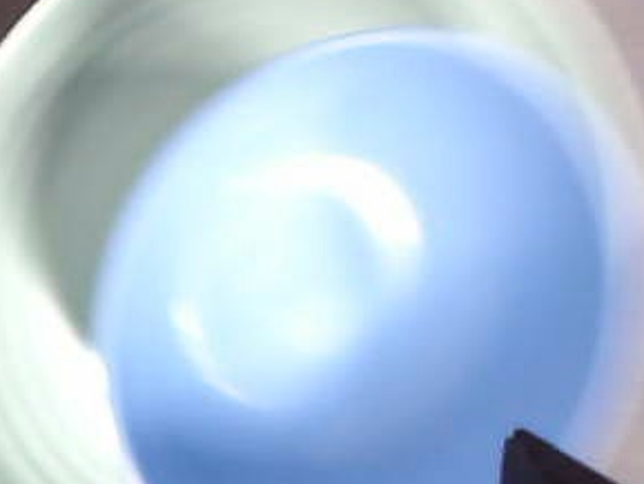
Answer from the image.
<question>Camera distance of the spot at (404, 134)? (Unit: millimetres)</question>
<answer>276 mm</answer>
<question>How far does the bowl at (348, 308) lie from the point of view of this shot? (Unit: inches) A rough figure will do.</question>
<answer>12 in</answer>
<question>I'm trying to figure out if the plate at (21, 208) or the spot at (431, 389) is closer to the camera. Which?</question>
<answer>The plate at (21, 208)</answer>
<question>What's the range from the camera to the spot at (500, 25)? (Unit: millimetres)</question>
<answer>294 mm</answer>
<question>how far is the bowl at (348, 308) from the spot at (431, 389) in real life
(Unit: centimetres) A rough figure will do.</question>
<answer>3 cm</answer>
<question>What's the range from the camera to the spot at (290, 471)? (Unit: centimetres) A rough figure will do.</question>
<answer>28 cm</answer>
